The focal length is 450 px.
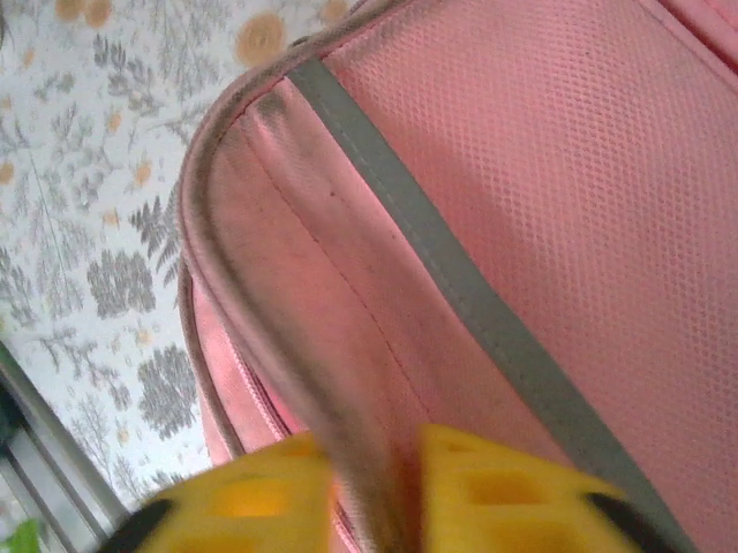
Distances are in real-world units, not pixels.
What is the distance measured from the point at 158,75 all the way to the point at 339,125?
29.0 cm

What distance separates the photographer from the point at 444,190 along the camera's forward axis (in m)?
0.130

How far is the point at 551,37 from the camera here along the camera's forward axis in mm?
138

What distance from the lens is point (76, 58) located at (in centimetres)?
38.0

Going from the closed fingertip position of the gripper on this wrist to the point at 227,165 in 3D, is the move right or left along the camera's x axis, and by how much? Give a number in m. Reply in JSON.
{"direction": "left", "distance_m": 0.037}

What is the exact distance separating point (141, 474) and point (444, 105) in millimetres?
315

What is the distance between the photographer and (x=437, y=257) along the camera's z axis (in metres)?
0.119

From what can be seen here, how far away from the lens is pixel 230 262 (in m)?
0.096

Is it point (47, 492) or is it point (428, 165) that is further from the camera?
point (47, 492)

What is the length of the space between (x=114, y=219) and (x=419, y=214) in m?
0.307

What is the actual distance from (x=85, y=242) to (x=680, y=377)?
1.285 feet

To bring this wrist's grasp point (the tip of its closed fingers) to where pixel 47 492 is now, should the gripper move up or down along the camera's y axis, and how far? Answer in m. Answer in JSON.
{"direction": "down", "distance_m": 0.130}

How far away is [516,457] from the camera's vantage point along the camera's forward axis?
0.241 ft

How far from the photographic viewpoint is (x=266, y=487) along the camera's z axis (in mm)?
70

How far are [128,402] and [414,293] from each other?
290mm

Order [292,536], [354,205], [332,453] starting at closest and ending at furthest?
[292,536]
[332,453]
[354,205]

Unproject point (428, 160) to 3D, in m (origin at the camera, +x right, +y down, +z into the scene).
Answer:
(0.016, -0.034, 0.132)

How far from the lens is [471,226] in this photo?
12.8cm

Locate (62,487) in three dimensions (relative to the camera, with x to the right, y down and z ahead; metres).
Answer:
(-0.233, 0.160, 0.335)

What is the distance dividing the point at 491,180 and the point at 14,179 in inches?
17.49

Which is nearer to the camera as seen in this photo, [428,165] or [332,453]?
[332,453]

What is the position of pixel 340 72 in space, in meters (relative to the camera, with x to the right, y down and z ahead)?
(-0.009, -0.061, 0.135)

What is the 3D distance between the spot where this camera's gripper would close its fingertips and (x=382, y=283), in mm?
39

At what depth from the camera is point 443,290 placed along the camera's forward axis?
0.116 m

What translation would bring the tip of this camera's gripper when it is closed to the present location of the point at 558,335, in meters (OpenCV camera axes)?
(0.049, -0.020, 0.027)

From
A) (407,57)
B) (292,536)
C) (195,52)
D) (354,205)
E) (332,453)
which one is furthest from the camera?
(195,52)

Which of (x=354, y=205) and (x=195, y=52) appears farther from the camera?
(x=195, y=52)
